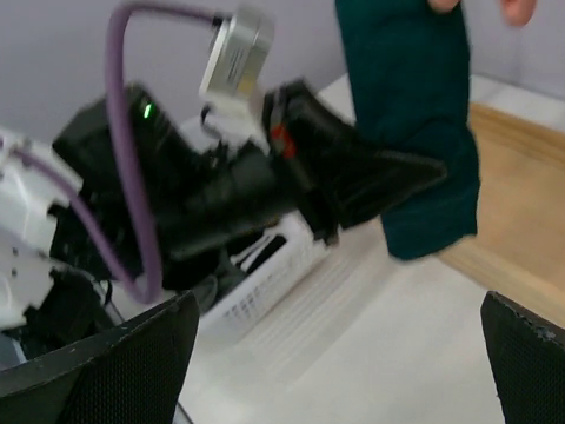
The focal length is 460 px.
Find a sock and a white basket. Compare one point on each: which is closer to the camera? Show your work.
Sock: at (405, 50), depth ≈ 28.6 cm
White basket: at (251, 300), depth ≈ 51.2 cm
Comparison: 28.6 < 51.2
Answer: sock
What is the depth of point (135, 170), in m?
0.28
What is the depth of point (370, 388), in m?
0.48
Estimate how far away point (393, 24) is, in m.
0.28
